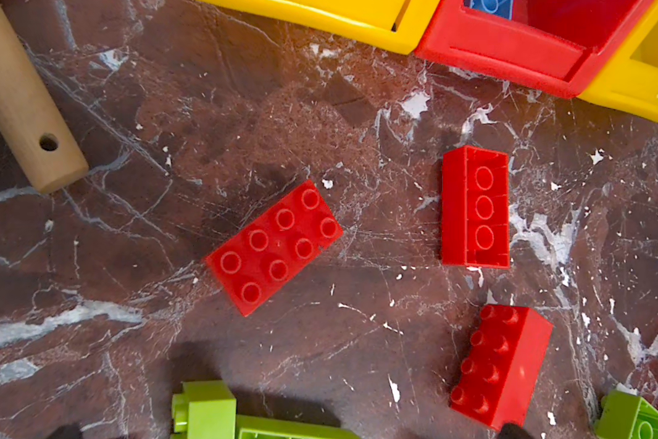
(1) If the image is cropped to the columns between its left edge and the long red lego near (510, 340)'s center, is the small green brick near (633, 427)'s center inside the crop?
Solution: no
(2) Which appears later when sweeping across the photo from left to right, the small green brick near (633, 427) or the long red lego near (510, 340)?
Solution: the small green brick
